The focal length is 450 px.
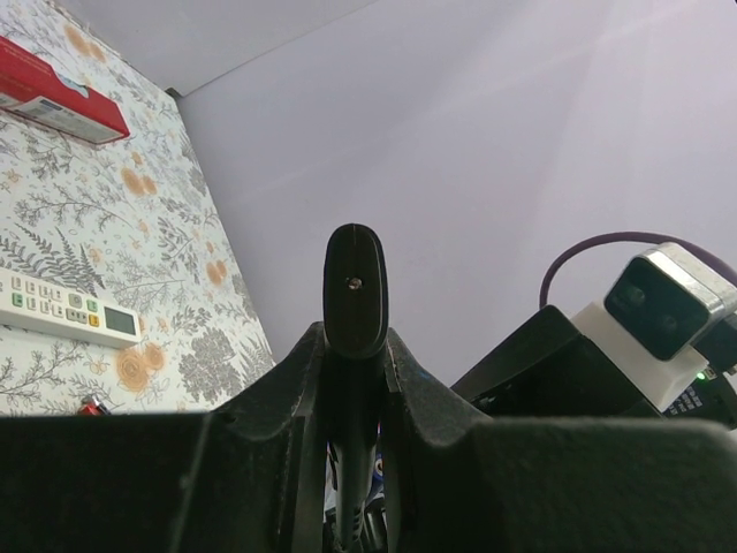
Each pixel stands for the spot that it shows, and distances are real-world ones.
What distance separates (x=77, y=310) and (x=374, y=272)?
35.6cm

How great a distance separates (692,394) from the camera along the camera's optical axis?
245mm

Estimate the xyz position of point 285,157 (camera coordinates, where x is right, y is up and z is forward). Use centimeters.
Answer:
(-14.2, 23.4, 85.8)

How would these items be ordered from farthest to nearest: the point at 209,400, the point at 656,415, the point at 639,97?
the point at 639,97 > the point at 209,400 > the point at 656,415

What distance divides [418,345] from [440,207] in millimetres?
249

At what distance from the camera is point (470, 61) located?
811mm

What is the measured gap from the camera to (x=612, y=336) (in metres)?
0.229

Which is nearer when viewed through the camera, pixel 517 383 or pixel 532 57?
pixel 517 383

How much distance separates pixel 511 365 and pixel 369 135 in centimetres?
69.8

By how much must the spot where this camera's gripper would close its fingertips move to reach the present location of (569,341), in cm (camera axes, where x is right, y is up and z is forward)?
(10.1, -1.1, 6.4)

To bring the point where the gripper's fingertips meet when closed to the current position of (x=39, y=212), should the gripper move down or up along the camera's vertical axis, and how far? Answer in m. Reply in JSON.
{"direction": "up", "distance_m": 0.079}

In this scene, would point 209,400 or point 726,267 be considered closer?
point 726,267

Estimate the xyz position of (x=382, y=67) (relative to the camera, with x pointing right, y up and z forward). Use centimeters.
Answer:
(4.4, 39.6, 83.6)

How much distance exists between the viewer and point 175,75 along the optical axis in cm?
82.5

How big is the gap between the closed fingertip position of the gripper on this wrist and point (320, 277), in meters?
0.696

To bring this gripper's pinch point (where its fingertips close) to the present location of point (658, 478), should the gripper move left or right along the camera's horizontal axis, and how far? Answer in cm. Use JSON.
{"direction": "right", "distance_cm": 2.2}

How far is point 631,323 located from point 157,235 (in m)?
0.544

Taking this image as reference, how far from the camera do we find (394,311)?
0.821 metres

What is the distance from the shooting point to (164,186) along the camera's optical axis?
659 millimetres

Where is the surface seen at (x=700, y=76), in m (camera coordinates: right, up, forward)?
(0.574, 0.343, 0.751)

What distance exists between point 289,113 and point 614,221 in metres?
0.617

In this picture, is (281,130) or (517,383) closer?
(517,383)

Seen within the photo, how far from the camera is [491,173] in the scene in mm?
800

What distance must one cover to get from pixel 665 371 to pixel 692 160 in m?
0.720

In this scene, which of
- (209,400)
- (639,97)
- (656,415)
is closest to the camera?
(656,415)

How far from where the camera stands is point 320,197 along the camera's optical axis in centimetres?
84.6

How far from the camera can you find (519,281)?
78.9 cm
